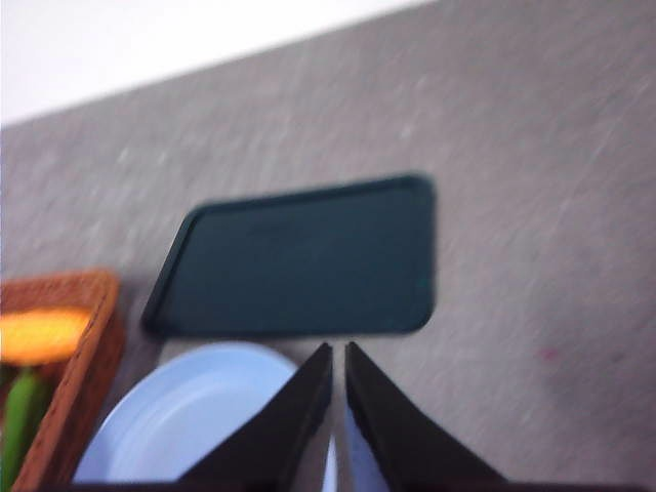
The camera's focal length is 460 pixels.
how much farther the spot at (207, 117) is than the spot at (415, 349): 31.5 centimetres
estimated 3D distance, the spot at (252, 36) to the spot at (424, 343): 57.8 centimetres
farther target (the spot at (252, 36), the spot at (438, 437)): the spot at (252, 36)
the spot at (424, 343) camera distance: 32.9 centimetres
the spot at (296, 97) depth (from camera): 59.4 centimetres
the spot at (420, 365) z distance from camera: 32.1 centimetres
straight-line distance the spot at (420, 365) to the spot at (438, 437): 25.2 centimetres
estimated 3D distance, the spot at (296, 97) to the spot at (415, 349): 38.8 centimetres
